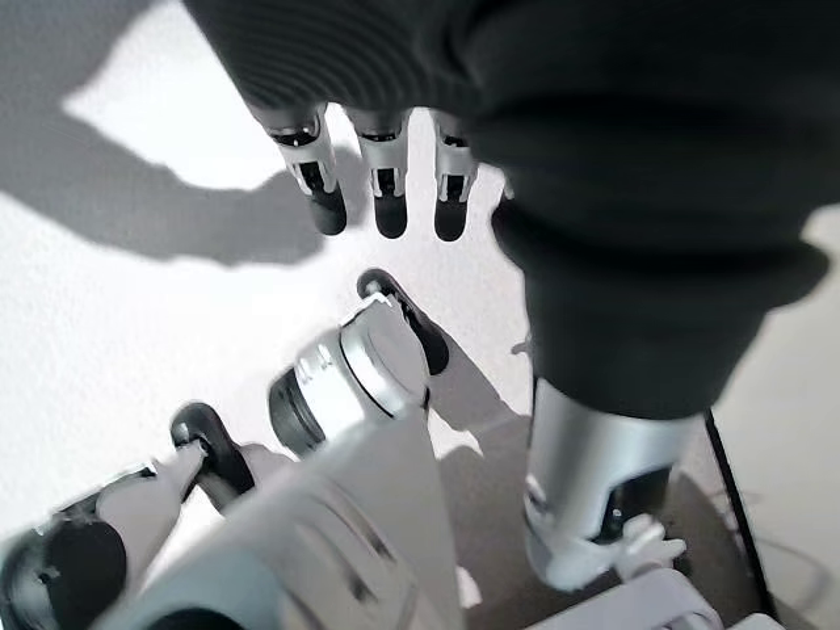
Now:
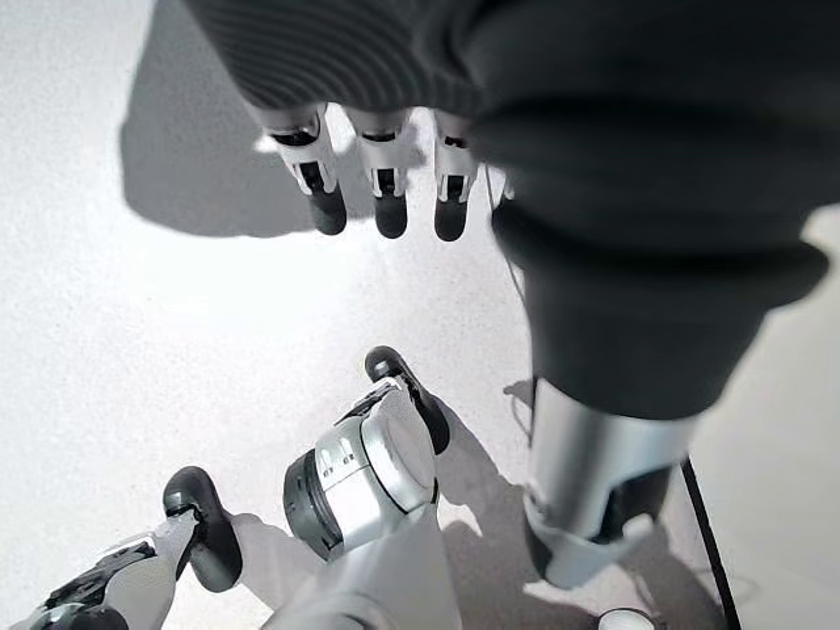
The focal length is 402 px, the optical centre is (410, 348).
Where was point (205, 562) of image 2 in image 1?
[217, 489]
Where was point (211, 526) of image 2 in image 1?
[222, 457]
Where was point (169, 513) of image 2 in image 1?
[177, 445]
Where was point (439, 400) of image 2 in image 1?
[439, 327]
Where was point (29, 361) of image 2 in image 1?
[16, 308]
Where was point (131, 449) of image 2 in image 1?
[132, 389]
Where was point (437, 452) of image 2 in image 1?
[433, 372]
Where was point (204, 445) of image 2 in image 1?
[204, 379]
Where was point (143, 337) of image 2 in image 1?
[127, 276]
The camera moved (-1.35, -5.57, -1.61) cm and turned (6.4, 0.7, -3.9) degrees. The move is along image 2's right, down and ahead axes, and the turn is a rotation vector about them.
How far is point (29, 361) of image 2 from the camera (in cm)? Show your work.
Match in image 1: (16, 308)
Lens distortion: too large to triangulate
Estimated depth ~ 69.1 cm
